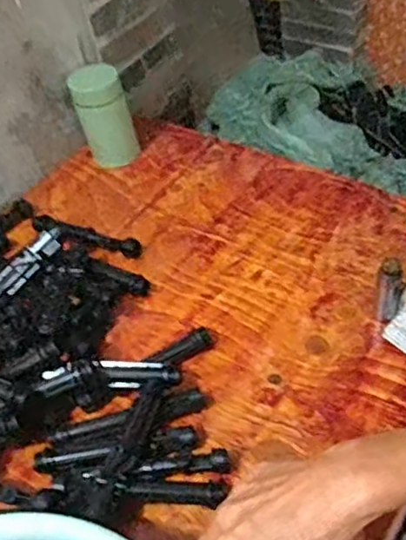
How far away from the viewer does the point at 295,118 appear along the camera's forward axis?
3.127 ft

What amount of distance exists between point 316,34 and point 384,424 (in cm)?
147.3

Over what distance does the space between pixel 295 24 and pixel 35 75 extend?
3.806 feet

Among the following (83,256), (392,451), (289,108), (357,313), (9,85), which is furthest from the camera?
(289,108)

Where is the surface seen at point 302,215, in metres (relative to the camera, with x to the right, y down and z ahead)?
(0.122, -0.066, 0.767)

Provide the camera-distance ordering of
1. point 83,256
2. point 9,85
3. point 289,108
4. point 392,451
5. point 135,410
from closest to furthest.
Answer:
1. point 392,451
2. point 135,410
3. point 83,256
4. point 9,85
5. point 289,108

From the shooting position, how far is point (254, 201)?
31.34 inches

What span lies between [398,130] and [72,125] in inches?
22.67

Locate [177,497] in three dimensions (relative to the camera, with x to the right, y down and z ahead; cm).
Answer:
(-2.2, 19.5, 51.9)

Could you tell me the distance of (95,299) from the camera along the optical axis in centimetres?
67.2

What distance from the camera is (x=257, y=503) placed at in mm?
355

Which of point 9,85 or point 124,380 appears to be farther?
point 9,85

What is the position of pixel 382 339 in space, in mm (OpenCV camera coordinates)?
(185, 71, 624)

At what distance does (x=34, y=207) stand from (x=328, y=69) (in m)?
0.612

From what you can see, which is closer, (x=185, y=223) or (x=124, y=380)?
(x=124, y=380)

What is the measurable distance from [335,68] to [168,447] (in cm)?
86.1

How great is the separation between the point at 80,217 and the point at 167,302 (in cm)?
19.5

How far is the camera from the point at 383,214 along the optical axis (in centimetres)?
75.0

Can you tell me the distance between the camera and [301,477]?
1.142ft

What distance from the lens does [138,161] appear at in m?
0.877

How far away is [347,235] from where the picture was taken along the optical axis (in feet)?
2.413

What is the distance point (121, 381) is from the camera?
1.964ft

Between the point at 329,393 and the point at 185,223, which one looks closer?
the point at 329,393
